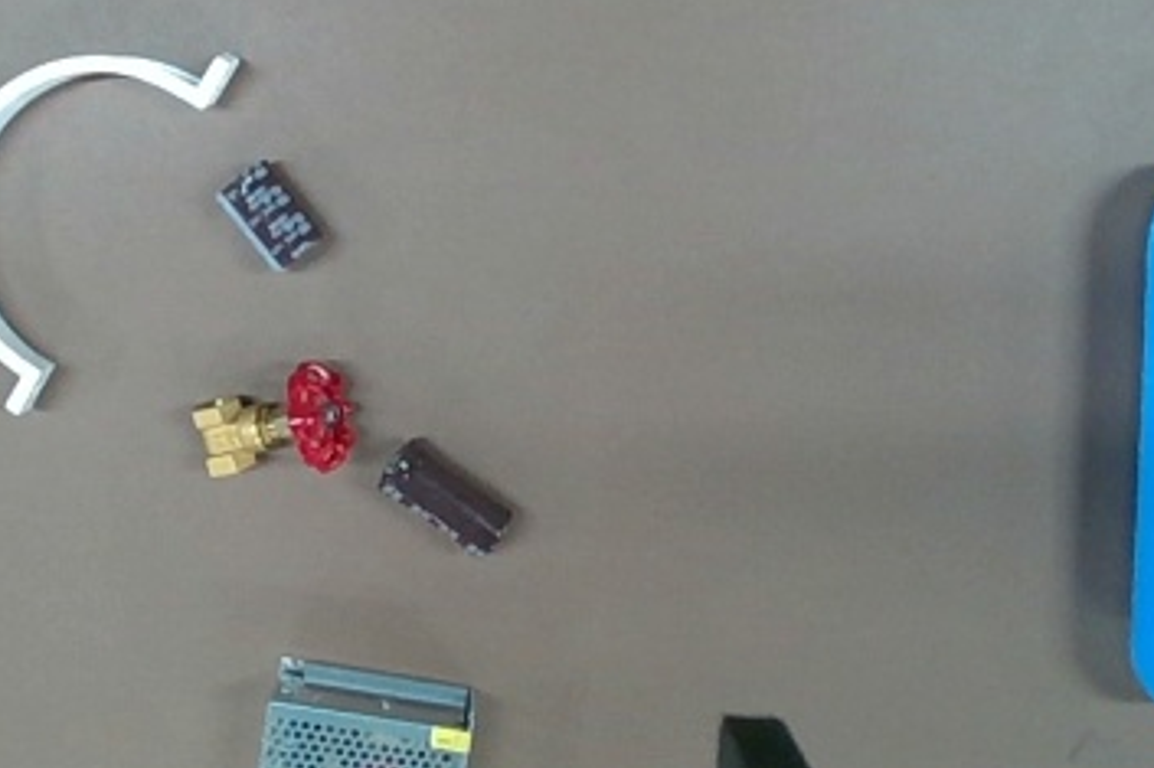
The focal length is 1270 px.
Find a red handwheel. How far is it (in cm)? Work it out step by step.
Location: (322, 410)
Edges: (322, 364), (322, 472)
Span in pixels = 472 − 364 = 108 px
True span ≈ 5.0 cm
Distance = focal length × true span / span in pixels = 1270 × 5.0 / 108 = 58.8 cm
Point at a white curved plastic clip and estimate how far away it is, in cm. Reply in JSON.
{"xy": [197, 89], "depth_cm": 58.3}
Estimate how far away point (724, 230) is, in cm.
60.5
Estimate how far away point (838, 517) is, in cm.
62.0
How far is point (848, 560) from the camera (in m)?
0.623
